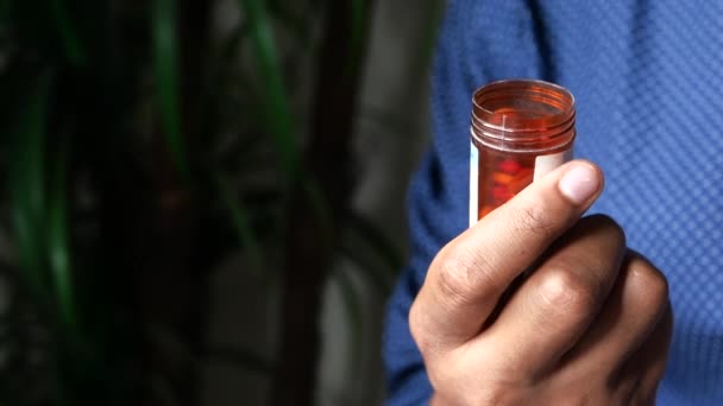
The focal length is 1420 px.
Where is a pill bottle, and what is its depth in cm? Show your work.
Pixel: (516, 139)
Opposite edges: (470, 224), (549, 83)
Size in pixels = sqrt((549 - 470)**2 + (224 - 83)**2) = 162 px
Actual size ~ 5.1 cm
Depth = focal length * actual size / size in pixels = 1420 * 5.1 / 162 = 44.7 cm
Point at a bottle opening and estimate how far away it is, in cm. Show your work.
Pixel: (523, 115)
Opposite edges: (472, 114), (574, 115)
Size in pixels = sqrt((574 - 472)**2 + (115 - 114)**2) = 102 px
Actual size ~ 3.2 cm
Depth = focal length * actual size / size in pixels = 1420 * 3.2 / 102 = 44.5 cm
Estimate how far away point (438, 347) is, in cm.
47.2
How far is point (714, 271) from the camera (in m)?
0.597
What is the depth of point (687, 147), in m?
0.607
